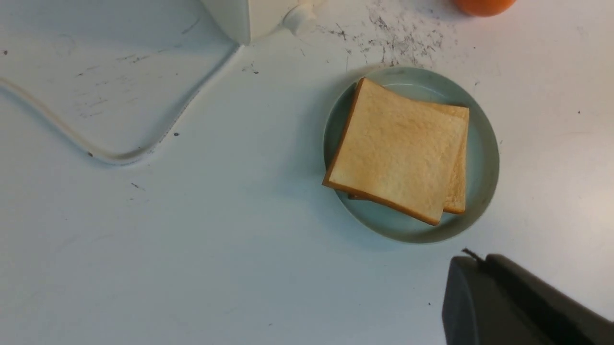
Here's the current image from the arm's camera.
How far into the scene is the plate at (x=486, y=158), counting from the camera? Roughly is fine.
44 centimetres
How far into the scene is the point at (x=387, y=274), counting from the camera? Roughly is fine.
43 centimetres
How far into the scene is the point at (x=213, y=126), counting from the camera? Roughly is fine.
42 centimetres
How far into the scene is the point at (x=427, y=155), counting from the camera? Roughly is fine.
42 centimetres
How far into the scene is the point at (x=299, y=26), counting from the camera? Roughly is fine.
45 centimetres
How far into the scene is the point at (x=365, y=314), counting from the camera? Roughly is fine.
42 centimetres
